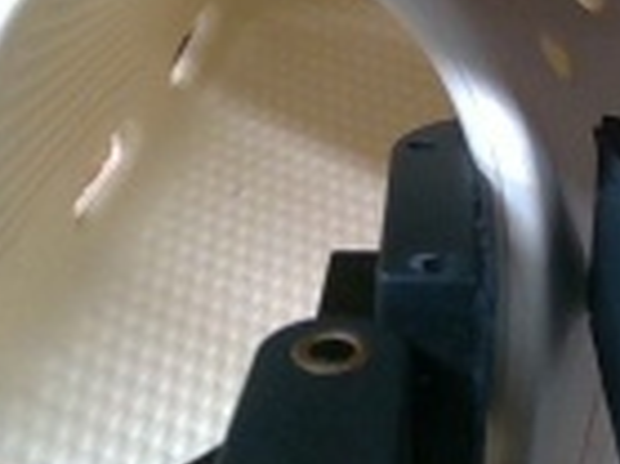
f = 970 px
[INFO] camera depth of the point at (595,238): 4 in
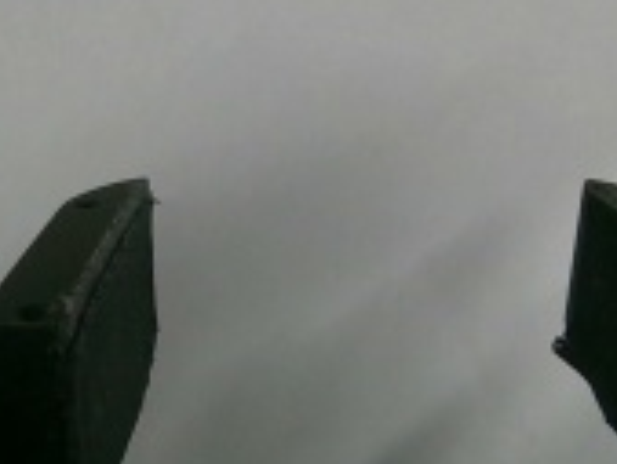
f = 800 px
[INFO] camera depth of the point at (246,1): 6 in
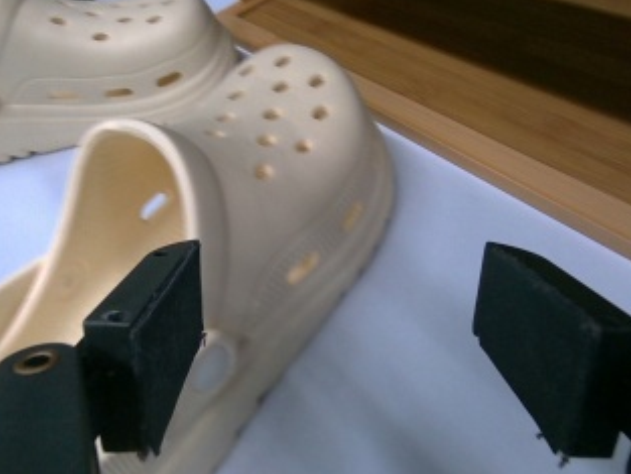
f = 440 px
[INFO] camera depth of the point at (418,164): 10 in
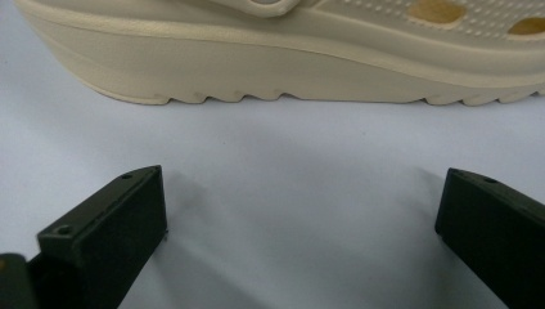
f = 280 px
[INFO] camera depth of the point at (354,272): 4 in
